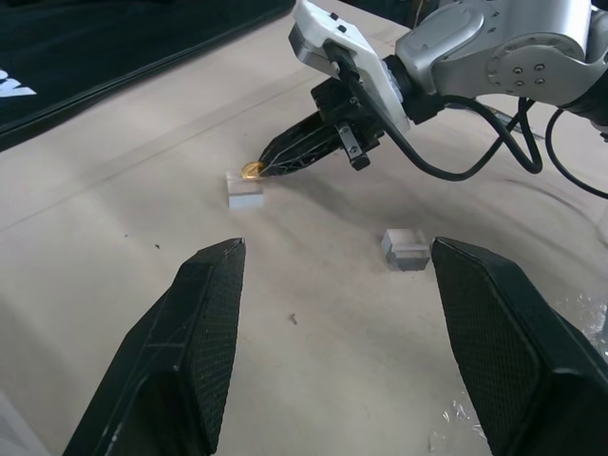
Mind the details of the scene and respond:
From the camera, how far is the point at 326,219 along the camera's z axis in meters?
0.316

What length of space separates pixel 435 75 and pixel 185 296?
24.8 cm

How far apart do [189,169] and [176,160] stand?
2.0 cm

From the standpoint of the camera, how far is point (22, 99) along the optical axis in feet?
1.159

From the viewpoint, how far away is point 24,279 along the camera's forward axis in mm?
249

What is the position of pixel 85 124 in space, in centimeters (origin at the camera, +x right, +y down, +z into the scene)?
(-22.2, -10.4, 37.4)

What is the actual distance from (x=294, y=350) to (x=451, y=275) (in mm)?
169

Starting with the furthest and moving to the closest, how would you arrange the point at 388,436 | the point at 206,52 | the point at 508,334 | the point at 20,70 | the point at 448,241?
the point at 206,52 → the point at 20,70 → the point at 388,436 → the point at 448,241 → the point at 508,334

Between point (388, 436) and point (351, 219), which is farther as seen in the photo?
point (351, 219)

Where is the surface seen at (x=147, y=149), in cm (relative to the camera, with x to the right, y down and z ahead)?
(-15.0, -7.5, 35.6)

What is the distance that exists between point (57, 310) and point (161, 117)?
0.233 meters

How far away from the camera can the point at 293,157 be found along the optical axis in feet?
1.021

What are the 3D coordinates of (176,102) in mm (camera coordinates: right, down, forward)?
(-144, -142, 419)

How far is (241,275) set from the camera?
0.101 meters

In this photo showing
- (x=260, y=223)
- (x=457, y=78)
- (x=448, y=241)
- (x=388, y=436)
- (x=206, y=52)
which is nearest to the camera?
(x=448, y=241)

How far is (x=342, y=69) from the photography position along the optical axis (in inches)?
9.05

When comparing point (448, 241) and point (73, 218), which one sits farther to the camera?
point (73, 218)

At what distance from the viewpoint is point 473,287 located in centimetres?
7.7

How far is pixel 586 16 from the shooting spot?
0.711ft

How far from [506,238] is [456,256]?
279mm

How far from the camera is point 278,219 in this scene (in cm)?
31.1

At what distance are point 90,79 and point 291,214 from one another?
26.9 centimetres

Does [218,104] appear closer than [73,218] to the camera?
No
